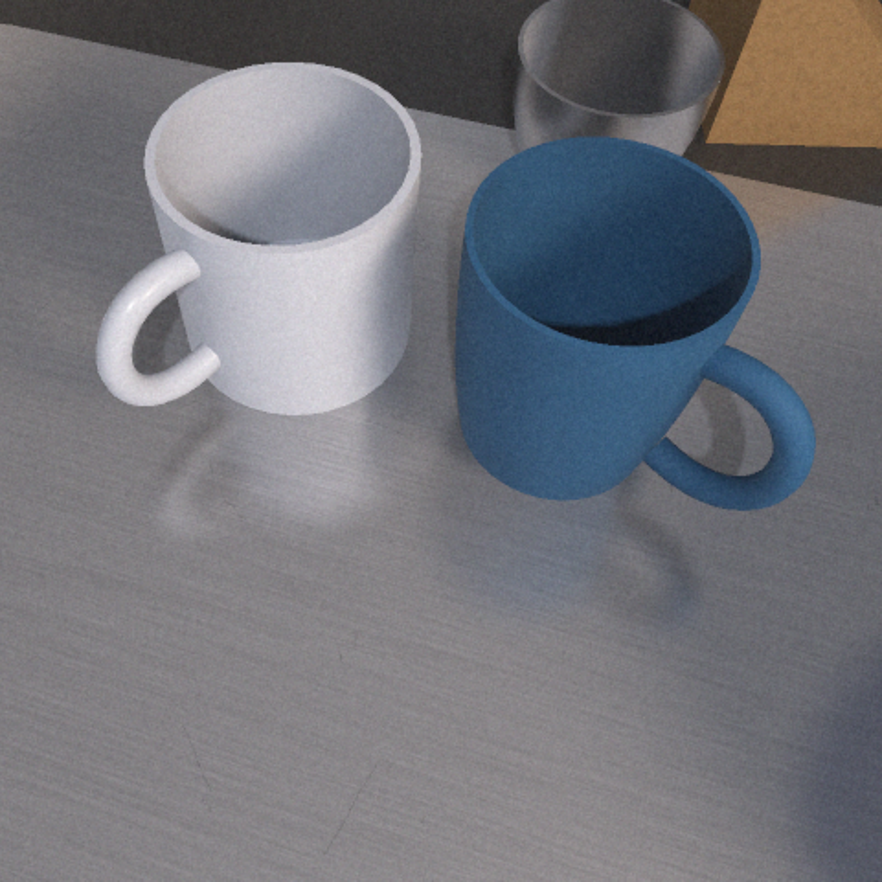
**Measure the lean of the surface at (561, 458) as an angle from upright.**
Approx. 5 deg

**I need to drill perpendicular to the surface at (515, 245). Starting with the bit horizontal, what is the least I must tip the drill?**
Approx. 3 deg

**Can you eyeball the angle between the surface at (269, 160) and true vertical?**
Approx. 0 deg

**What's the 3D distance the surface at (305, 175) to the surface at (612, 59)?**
Approx. 13.7 centimeters

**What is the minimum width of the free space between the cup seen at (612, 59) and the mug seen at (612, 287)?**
Approx. 4.7 centimeters

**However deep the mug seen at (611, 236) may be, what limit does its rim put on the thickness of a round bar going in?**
Approx. 7.1 centimeters

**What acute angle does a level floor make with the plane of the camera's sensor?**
Approx. 32 deg

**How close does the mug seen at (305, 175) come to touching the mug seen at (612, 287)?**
Approx. 1.9 centimeters

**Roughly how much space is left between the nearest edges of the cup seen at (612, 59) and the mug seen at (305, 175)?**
Approx. 6.1 centimeters

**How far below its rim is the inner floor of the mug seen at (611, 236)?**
Approx. 8.4 centimeters

